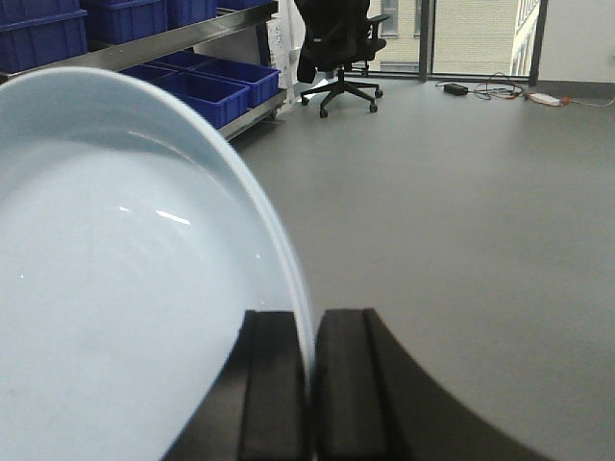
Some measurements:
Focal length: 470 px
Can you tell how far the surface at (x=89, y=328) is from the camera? Somewhere near 0.155 meters.
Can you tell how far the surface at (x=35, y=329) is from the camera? Somewhere near 0.159 meters.
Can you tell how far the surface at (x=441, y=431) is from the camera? Somewhere near 0.070 meters.
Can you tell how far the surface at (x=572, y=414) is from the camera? Somewhere near 1.148 meters.
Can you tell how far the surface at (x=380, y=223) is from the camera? Somewhere near 2.007 meters.
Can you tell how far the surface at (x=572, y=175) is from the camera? Somewhere near 2.242 meters.
